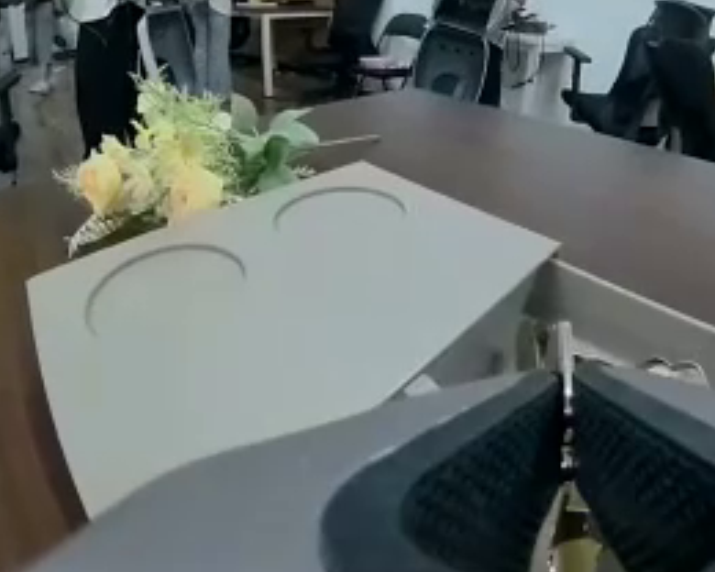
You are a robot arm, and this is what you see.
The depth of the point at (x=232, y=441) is 15.4 cm.
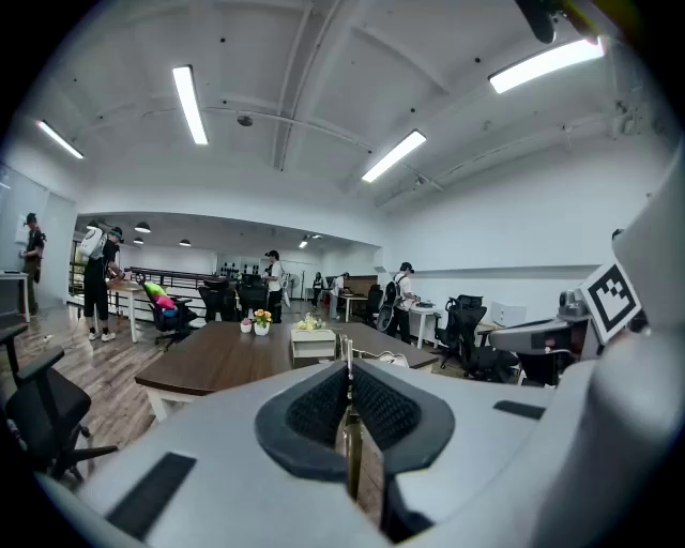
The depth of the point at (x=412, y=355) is 72.2 cm.
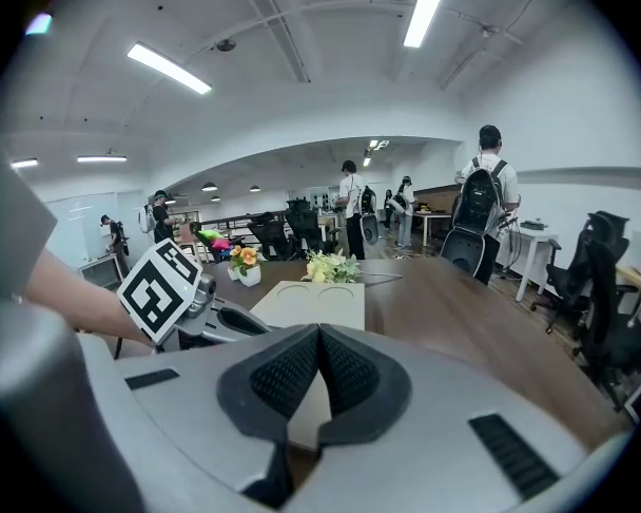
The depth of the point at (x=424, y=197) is 377.3 cm.
